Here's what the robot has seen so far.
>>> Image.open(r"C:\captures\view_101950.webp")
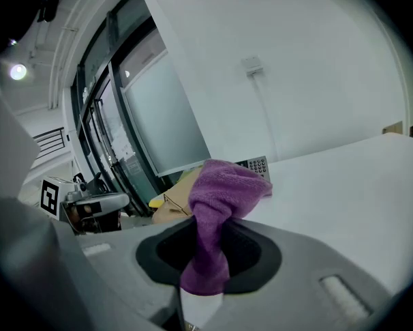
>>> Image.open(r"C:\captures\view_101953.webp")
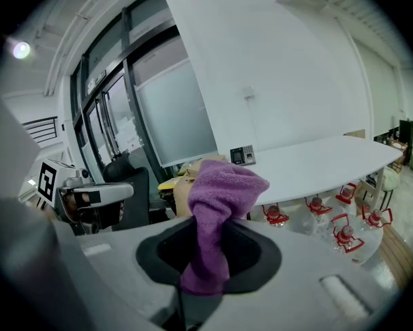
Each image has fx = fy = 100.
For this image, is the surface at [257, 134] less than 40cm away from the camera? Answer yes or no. no
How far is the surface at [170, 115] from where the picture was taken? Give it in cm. approximately 120.4cm
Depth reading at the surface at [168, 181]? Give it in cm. approximately 113.2cm
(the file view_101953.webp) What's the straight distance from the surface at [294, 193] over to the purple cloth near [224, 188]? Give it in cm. approximately 33.0cm
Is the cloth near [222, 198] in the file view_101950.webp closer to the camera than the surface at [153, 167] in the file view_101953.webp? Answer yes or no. yes
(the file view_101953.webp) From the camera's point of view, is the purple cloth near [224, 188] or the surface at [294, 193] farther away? the surface at [294, 193]
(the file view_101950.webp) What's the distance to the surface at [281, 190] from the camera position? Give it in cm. approximately 28.6cm
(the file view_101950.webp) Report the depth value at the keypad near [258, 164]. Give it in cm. approximately 31.8cm
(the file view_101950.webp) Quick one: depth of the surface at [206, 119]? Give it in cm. approximately 52.3cm
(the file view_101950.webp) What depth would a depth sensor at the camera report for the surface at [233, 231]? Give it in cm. approximately 7.6cm
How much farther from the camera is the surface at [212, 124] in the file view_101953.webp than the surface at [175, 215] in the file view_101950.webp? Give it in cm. 35.5cm
